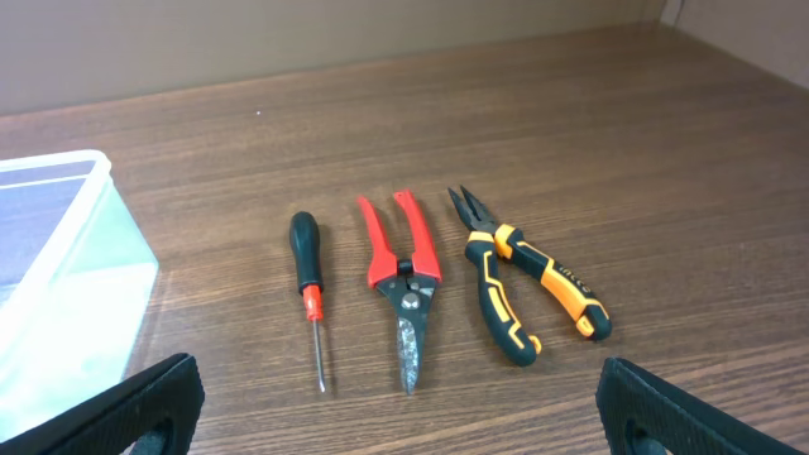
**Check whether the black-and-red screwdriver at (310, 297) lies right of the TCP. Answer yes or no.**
No

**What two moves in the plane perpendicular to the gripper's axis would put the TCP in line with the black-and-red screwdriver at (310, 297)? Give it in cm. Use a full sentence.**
In the gripper's own frame, pointing the fingers straight at the black-and-red screwdriver at (310, 297) calls for a shift of 6.1 centimetres left and 8.5 centimetres down.

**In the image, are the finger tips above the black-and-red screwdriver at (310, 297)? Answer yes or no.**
No.

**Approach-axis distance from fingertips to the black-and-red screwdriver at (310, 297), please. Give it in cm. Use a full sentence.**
The forward distance from the fingertips along the gripper's pointing direction to the black-and-red screwdriver at (310, 297) is 15.6 centimetres.

